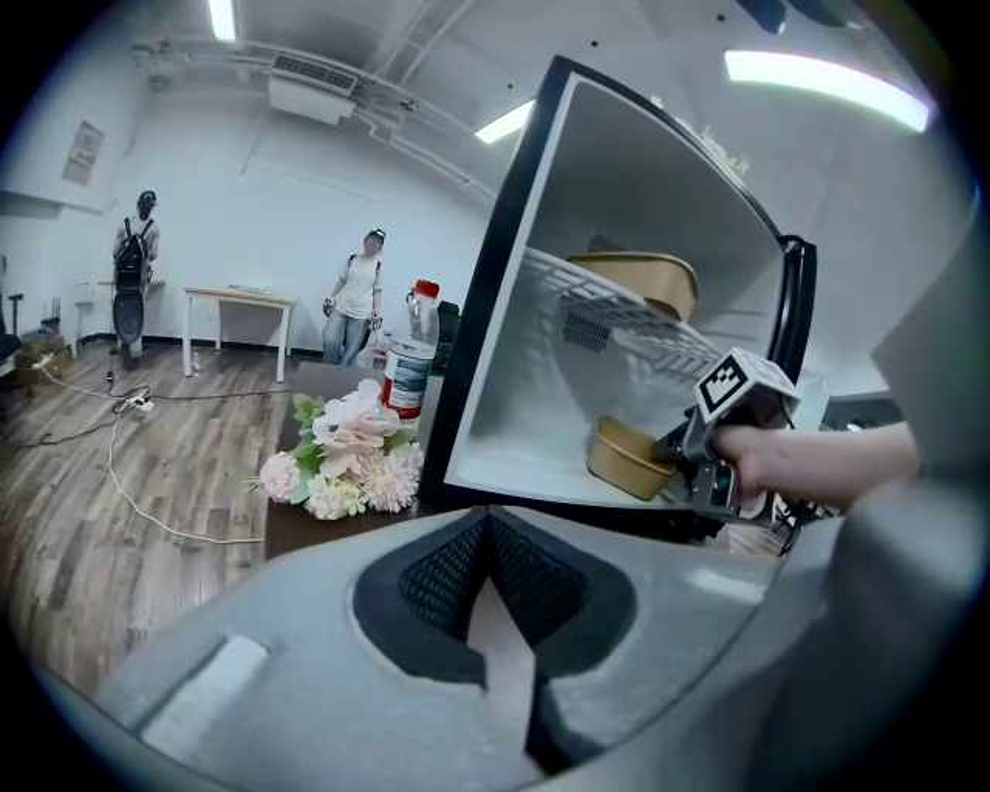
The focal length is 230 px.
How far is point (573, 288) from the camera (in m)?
0.25
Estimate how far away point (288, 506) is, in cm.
16.0
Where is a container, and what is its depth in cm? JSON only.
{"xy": [634, 471], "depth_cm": 25.0}
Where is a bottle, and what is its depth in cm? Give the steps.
Position in the image: (413, 339)
Edge pixels: (390, 344), (434, 355)
Span in the image = √((434 − 390)² + (355 − 344)²) = 45 px
True span ≈ 6.0 cm
Distance = focal length × true span ÷ span in the image = 230 × 6.0 ÷ 45 = 30.7 cm
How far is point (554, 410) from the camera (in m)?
0.43
